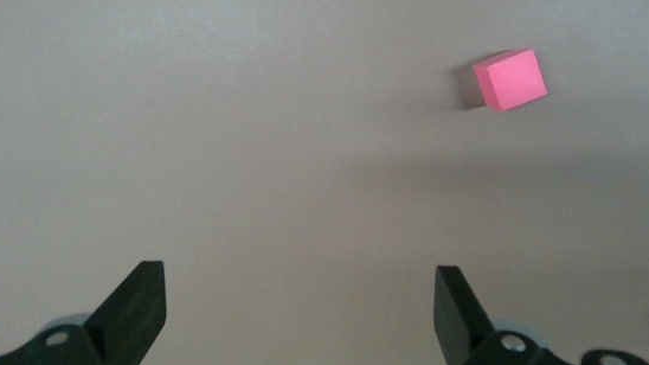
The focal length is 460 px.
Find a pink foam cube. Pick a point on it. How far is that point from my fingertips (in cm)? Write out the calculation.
Where the fingertips would meet: at (300, 291), depth ≈ 16.4 cm
Pink foam cube: at (511, 82), depth ≈ 55.9 cm
Forward = object depth - fingertip depth = 55.9 - 16.4 = 39.5 cm
Right of the fingertips ≈ 23.2 cm
Down from the fingertips ≈ -10.5 cm
Straight-line distance = √(forward² + right² + down²) = √(39.5² + 23.2² + (-10.5)²) = 47.0 cm
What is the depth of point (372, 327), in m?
0.673
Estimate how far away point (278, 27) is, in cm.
61.6
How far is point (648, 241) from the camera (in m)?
0.642
